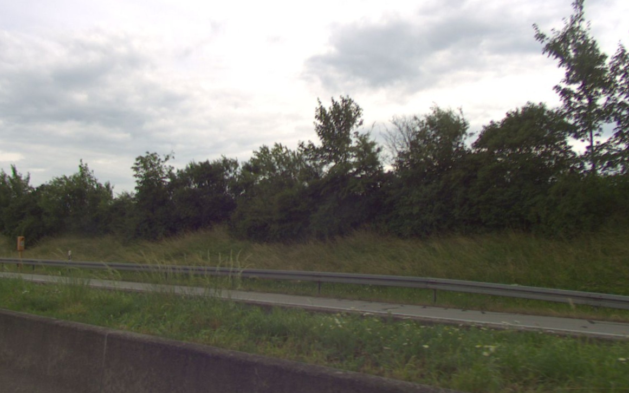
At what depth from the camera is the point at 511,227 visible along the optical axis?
72.5 feet

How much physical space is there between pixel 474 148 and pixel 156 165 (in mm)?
20376

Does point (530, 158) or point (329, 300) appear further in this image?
point (530, 158)

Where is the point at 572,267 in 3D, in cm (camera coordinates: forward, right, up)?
(1849, 815, -224)

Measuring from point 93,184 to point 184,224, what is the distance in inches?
462

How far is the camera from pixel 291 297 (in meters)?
18.1

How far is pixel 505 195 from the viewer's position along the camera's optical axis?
21.1m

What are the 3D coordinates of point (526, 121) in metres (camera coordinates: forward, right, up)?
(21.89, 7.87, 2.72)

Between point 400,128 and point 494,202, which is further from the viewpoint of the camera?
point 400,128

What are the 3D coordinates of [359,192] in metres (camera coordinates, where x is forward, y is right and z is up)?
(25.12, 1.97, 0.13)

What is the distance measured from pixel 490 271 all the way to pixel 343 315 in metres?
8.49

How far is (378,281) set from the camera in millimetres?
17102

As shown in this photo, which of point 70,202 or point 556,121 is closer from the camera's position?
point 556,121

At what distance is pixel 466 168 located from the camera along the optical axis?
22801 millimetres

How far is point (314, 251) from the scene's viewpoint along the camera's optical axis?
24280mm

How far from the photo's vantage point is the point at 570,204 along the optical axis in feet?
65.5

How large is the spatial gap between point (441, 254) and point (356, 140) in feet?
22.9

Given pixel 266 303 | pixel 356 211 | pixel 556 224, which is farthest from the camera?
pixel 356 211

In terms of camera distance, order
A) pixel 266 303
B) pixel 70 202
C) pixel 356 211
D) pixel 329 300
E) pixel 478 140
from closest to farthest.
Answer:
pixel 266 303
pixel 329 300
pixel 478 140
pixel 356 211
pixel 70 202

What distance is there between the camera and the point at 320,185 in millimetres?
25793

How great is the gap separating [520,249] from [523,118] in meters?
5.27

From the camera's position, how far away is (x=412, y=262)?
69.9 ft

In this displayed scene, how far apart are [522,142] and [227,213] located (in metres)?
16.6
